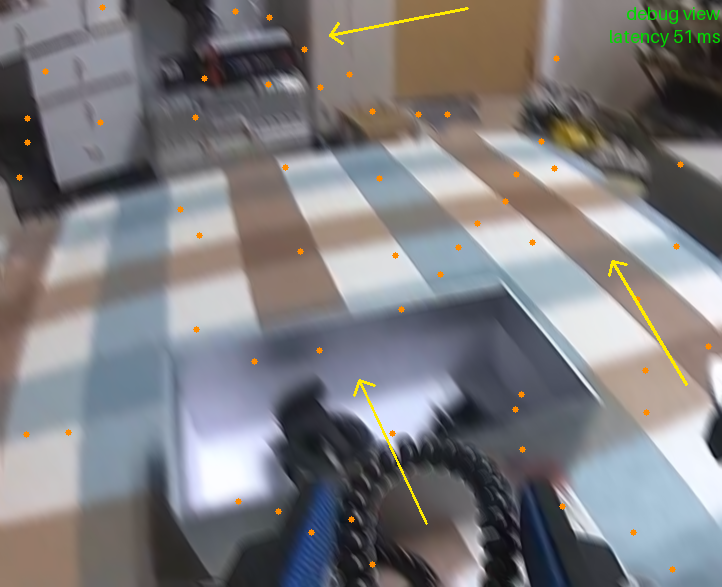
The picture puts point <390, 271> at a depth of 414 mm.
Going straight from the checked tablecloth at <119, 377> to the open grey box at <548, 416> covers 269 mm.
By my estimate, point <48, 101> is 1400 mm from the camera.
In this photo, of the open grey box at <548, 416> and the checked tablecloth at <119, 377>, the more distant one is the checked tablecloth.
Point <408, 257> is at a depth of 432 mm.
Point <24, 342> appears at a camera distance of 369 mm.
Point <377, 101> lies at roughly 1732 mm from the camera.
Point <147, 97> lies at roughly 1542 mm from the camera.
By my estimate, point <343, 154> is 623 mm from the camera.
